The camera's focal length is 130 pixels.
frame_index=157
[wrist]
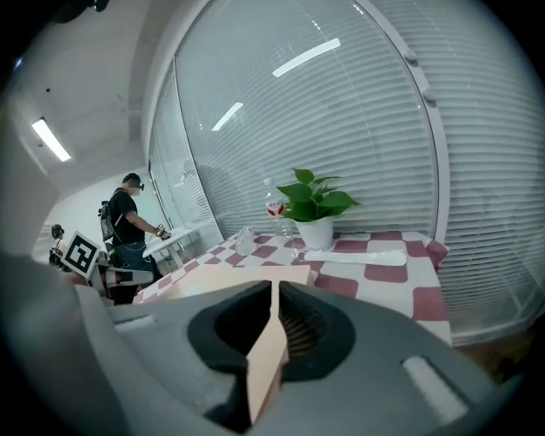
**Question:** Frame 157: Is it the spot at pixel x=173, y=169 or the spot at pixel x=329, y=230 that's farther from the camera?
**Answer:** the spot at pixel x=173, y=169

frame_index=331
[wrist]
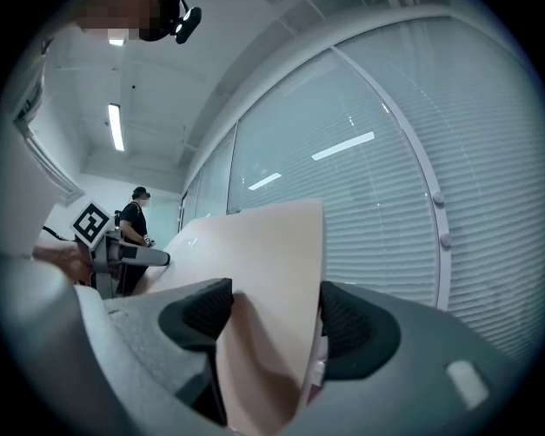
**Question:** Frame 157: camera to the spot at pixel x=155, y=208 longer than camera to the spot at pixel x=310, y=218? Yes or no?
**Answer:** yes

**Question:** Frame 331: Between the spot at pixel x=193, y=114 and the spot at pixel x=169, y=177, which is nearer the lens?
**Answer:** the spot at pixel x=193, y=114

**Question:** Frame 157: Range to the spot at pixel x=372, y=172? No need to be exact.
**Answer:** roughly 28 centimeters

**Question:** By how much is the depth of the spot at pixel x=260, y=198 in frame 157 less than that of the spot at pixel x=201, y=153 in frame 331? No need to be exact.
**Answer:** 169 centimeters

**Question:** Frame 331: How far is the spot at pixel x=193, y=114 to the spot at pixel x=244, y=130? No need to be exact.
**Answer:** roughly 198 centimeters

